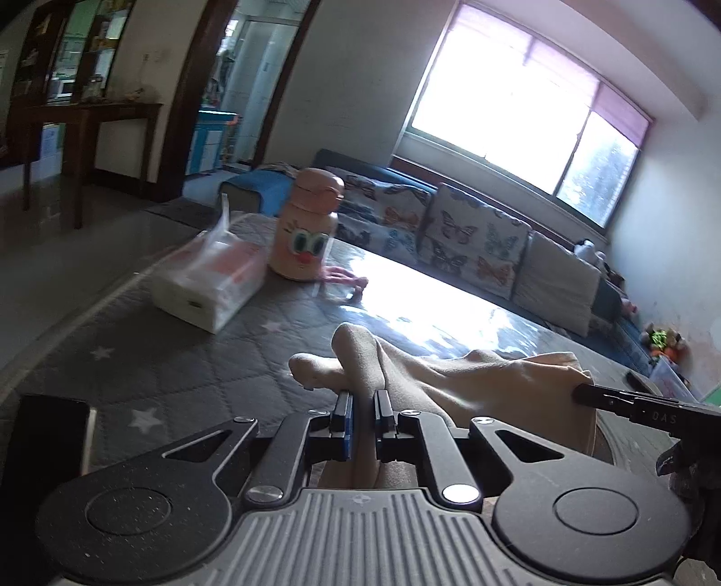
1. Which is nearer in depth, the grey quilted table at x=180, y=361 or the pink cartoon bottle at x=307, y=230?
the grey quilted table
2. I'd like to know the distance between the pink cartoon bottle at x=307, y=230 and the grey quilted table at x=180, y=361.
It comes to 23 cm.
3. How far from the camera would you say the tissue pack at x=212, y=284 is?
The tissue pack at x=212, y=284 sits about 29 cm away.
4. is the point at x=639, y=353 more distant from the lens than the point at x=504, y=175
no
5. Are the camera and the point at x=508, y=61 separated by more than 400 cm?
no
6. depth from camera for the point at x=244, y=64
Maybe 296 cm.
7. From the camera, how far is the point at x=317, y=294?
About 46 cm from the camera.
